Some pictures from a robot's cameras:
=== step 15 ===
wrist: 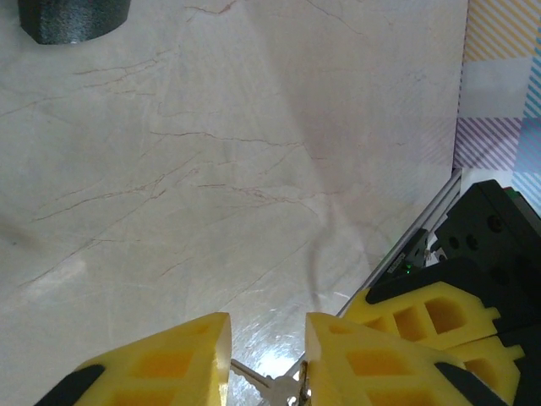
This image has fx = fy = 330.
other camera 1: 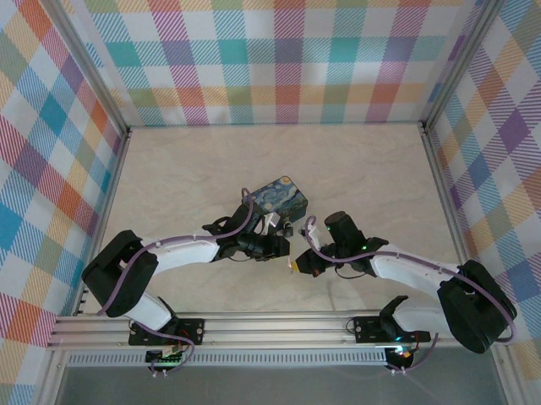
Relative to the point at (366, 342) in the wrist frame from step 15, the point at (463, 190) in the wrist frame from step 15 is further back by twenty-one inches.
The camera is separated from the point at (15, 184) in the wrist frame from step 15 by four inches.
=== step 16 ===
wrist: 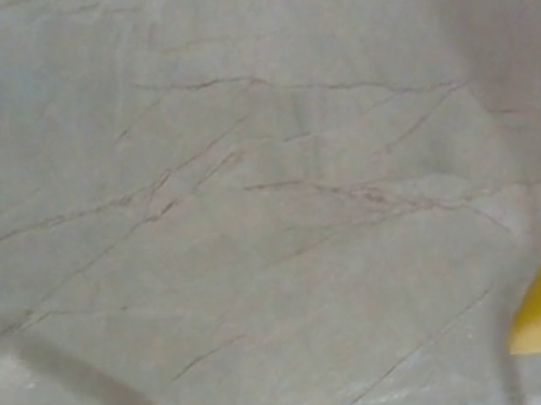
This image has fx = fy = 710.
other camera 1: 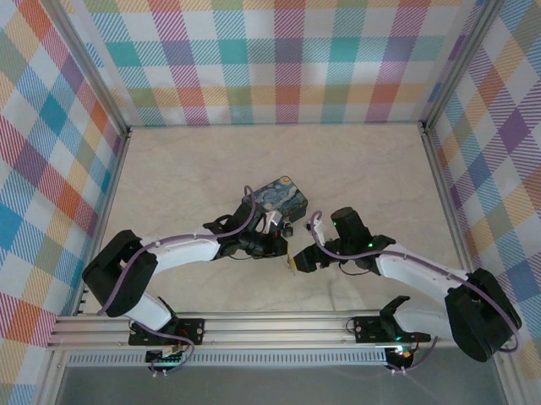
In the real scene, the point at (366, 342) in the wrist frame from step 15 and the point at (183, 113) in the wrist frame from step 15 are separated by four inches, point to point.
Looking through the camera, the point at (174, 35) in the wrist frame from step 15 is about five inches away.
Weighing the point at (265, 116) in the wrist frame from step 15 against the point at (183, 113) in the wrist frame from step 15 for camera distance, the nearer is the point at (183, 113) in the wrist frame from step 15.
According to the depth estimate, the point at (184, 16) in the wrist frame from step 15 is five inches from the camera.
